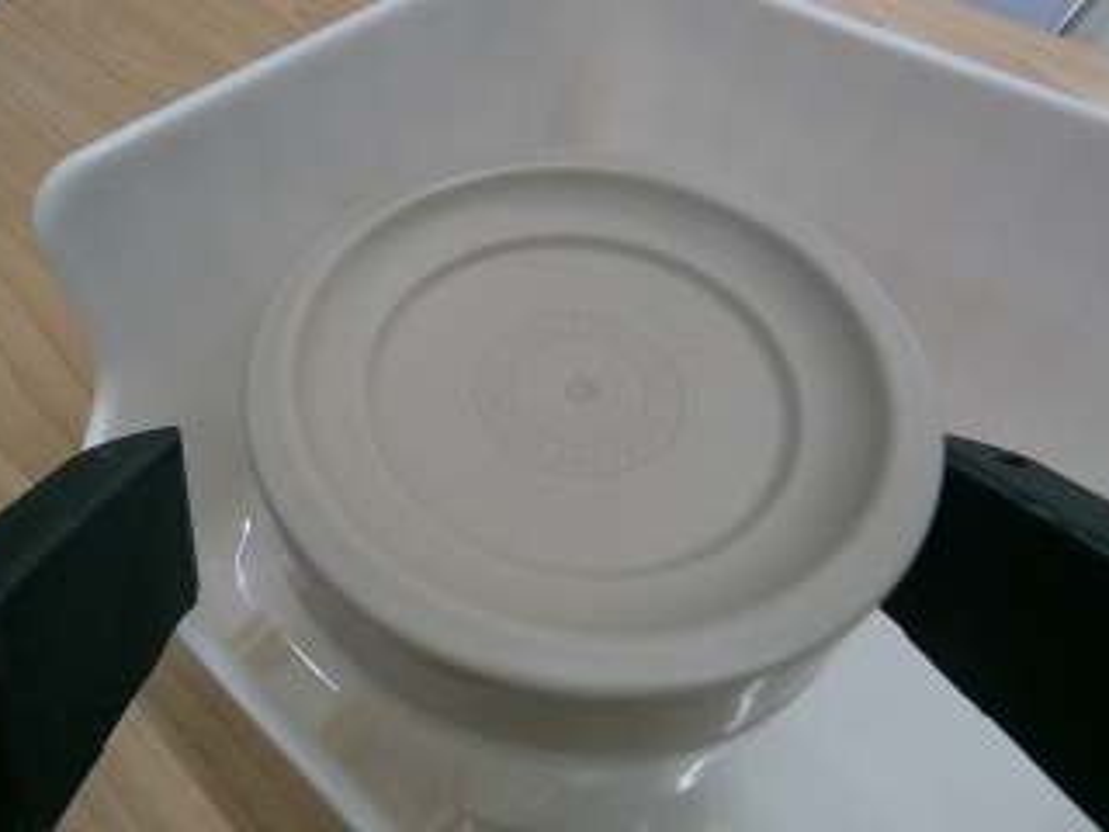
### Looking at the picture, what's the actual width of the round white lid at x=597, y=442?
It's about 7.5 cm across.

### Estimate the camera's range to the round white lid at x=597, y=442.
The camera is 8.7 cm from the round white lid at x=597, y=442.

